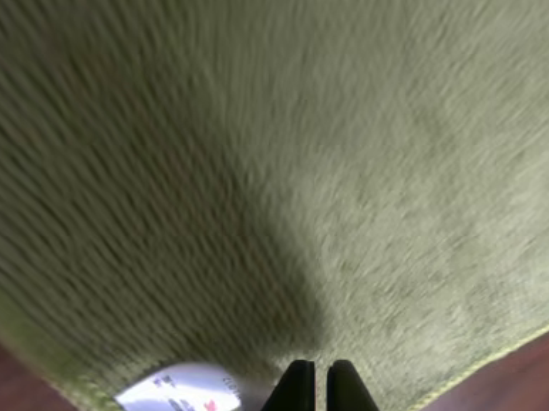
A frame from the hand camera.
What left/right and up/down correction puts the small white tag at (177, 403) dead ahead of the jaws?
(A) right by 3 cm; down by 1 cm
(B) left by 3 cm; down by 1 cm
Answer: B
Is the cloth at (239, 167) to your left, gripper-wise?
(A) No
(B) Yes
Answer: B
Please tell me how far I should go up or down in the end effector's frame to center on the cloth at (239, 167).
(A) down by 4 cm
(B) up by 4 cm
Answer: B
